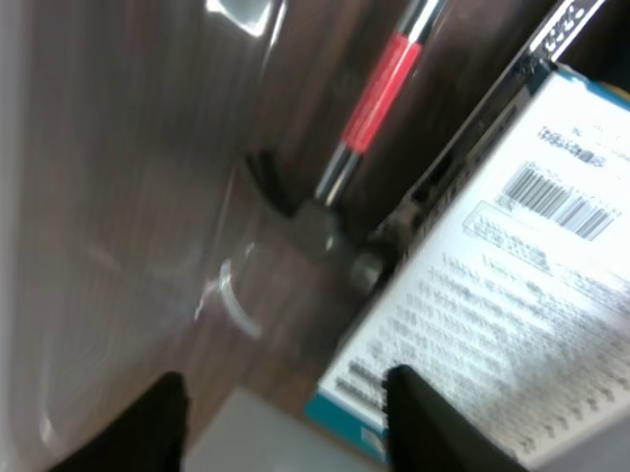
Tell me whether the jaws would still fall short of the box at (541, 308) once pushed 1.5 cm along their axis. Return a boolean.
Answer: True
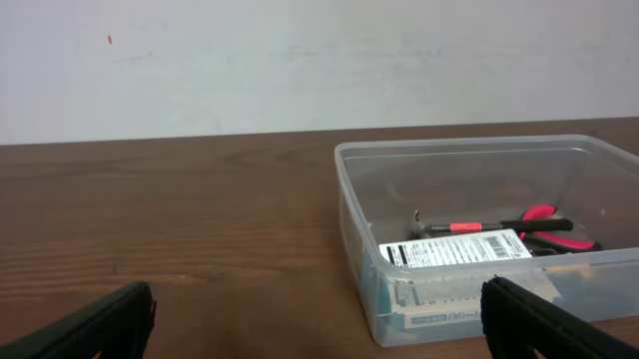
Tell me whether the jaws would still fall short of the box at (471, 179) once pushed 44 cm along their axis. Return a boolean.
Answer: False
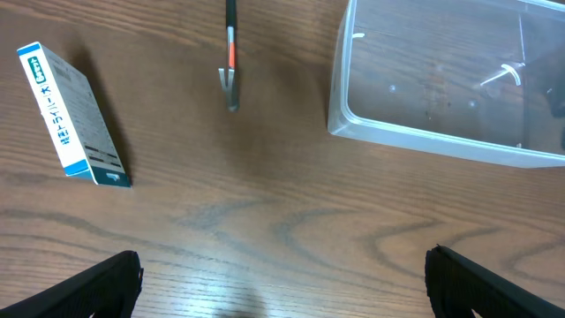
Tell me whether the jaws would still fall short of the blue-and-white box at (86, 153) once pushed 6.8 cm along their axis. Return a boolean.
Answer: True
